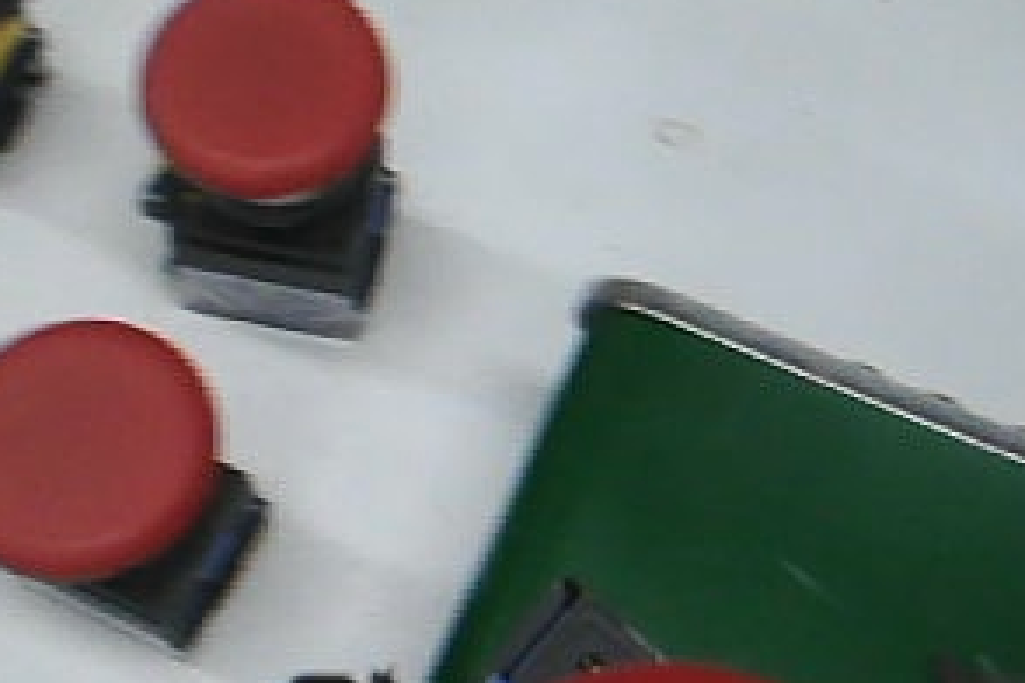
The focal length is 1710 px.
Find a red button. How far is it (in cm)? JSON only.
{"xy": [78, 433], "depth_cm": 24.0}
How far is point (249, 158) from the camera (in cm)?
25.7
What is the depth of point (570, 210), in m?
0.34
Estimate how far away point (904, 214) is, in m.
0.35
